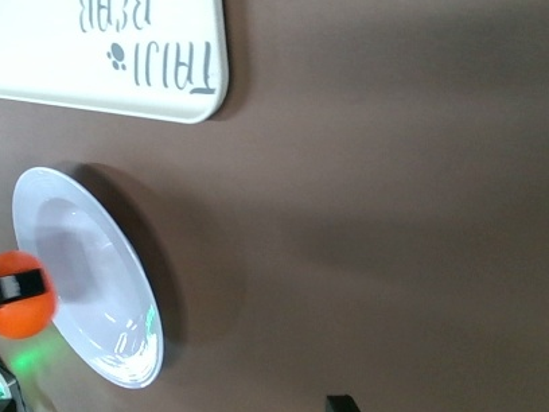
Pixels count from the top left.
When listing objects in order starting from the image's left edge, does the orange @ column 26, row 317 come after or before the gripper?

before

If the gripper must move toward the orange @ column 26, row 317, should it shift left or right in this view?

left

